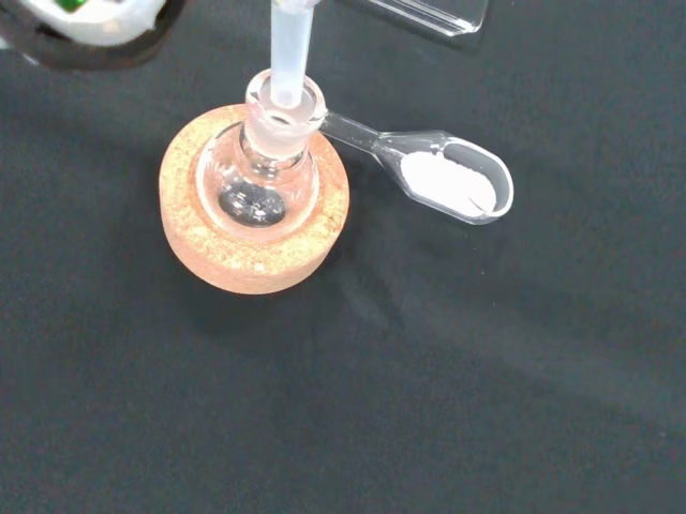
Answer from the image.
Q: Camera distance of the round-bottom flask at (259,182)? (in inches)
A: 9.8 in
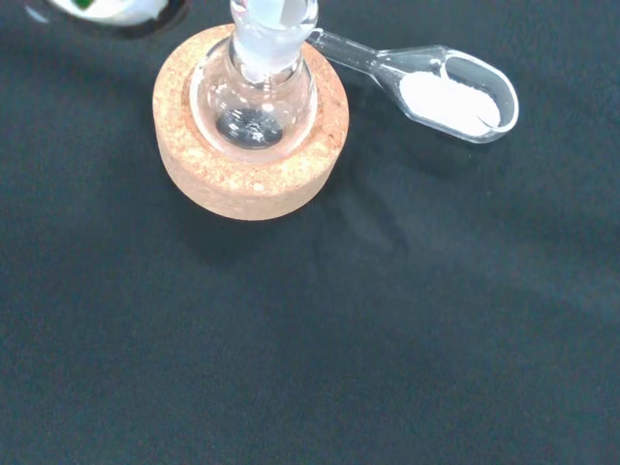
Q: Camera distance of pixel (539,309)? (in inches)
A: 10.3 in
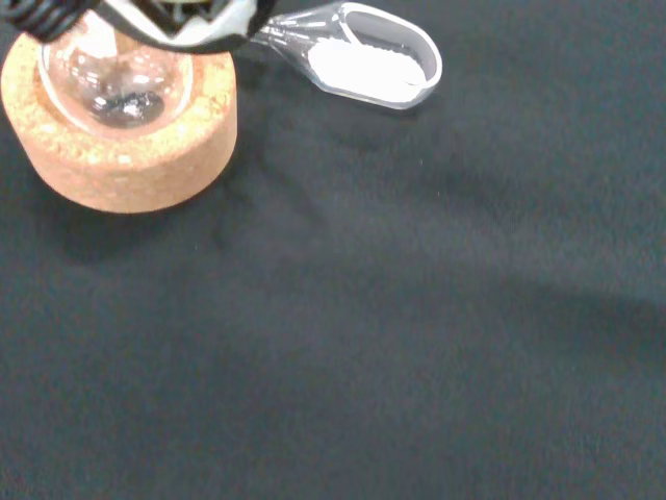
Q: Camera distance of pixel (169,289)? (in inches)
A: 8.6 in
